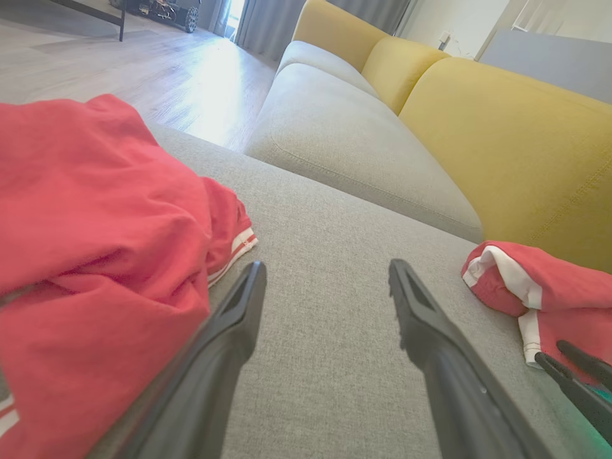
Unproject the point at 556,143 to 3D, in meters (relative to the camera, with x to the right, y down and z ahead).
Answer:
(0.551, -0.192, 0.649)

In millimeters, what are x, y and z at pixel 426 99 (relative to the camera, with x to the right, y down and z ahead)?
(522, -567, 1343)

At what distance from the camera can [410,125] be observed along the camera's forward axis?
1.395 metres

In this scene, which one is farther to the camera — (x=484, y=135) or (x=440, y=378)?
(x=484, y=135)

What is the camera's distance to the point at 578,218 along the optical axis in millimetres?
601

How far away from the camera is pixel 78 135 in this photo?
0.181 m

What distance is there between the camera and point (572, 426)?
0.223 m

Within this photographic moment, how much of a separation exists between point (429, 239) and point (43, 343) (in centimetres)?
39.3

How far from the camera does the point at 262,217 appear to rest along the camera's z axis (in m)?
0.295

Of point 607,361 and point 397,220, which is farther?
point 397,220

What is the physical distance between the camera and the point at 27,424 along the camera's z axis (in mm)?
104

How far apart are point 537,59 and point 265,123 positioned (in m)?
1.267

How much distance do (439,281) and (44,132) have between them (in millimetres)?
333

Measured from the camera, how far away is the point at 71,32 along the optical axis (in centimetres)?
163.3

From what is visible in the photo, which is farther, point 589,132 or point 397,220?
point 589,132

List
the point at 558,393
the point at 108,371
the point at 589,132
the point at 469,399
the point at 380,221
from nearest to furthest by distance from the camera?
the point at 469,399
the point at 108,371
the point at 558,393
the point at 380,221
the point at 589,132

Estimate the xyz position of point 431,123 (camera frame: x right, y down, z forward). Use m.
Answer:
(0.497, -0.417, 1.217)

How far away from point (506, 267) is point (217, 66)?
94.67 inches

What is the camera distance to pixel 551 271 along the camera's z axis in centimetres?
26.6

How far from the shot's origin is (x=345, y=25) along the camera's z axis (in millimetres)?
2495

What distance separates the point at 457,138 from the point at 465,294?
857mm

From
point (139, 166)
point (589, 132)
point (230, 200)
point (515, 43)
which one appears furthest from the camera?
point (515, 43)

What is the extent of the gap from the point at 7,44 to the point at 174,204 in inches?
67.04
